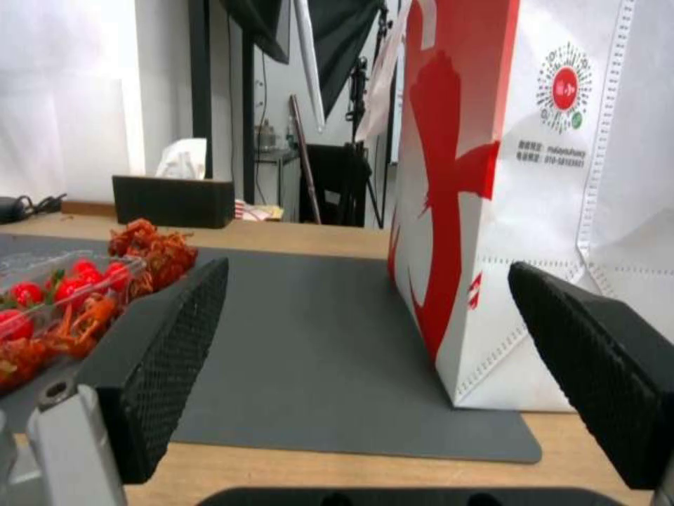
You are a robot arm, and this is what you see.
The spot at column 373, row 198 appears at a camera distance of 2676 millimeters.
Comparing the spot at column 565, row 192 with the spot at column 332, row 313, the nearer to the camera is the spot at column 565, row 192.
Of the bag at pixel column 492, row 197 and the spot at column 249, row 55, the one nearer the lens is the bag at pixel column 492, row 197.
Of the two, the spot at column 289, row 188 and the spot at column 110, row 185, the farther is the spot at column 289, row 188.
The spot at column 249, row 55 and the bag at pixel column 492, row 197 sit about 1246 millimeters from each other.
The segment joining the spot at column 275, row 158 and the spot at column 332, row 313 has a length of 1543 millimeters.
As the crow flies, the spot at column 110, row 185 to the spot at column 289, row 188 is 1816 millimeters.
